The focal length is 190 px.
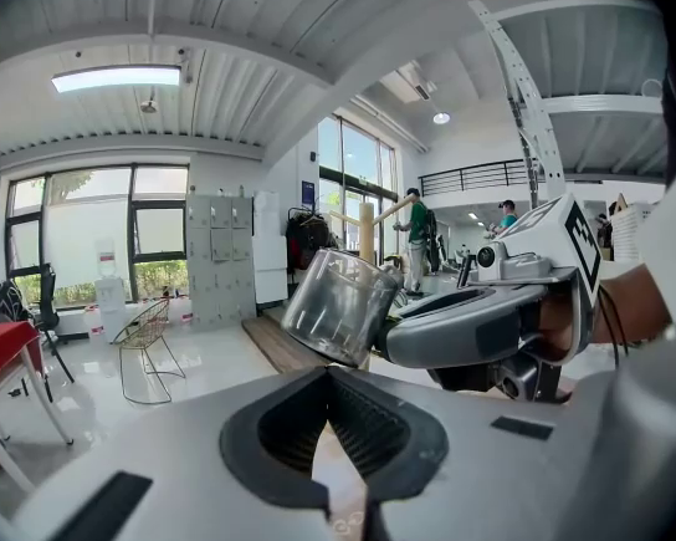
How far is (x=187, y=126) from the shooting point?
176.8cm

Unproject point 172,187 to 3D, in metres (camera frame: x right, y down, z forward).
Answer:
(-2.647, -1.376, 2.227)

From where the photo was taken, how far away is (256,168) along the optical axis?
2.90m

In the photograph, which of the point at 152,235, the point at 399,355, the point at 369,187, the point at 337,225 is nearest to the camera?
the point at 399,355

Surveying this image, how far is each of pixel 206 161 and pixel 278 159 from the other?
1198 mm

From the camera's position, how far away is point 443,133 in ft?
17.87

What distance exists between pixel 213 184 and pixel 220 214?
75.7 centimetres

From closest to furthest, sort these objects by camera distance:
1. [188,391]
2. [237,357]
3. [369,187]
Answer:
[188,391]
[237,357]
[369,187]

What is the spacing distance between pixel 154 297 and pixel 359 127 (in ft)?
21.50

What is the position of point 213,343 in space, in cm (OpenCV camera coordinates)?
(-145.5, 86.5, 183.3)

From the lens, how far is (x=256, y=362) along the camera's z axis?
159.4 cm

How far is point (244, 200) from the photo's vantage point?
240.3 cm

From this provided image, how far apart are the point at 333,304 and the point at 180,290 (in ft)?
10.71

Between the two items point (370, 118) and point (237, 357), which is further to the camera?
point (370, 118)

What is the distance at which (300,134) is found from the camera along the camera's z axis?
7.329 ft

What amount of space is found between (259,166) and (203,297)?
7.921 feet

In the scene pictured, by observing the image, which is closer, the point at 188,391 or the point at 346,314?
the point at 346,314

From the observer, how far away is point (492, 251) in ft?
0.43

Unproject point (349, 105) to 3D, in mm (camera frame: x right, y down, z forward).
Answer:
(401, -4557, 4201)

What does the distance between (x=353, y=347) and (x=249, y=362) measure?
1918 millimetres

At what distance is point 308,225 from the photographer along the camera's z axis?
293.8 cm

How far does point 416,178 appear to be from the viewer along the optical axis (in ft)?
21.35
